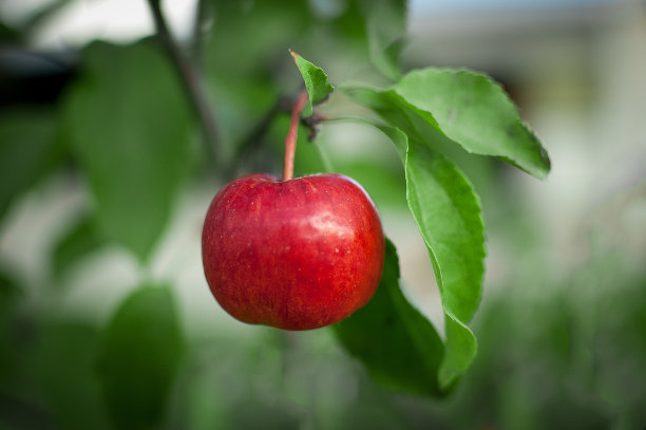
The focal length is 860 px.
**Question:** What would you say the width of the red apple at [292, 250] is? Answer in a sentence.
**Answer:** The real-world width of the red apple at [292, 250] is close to 2.0 in.

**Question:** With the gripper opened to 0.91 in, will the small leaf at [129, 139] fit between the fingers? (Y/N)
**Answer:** N.

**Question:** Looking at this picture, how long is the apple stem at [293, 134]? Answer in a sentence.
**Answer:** The length of the apple stem at [293, 134] is about 1.1 in.

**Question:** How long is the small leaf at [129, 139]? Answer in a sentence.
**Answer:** Measured end to end, the small leaf at [129, 139] is approximately 3.5 in.

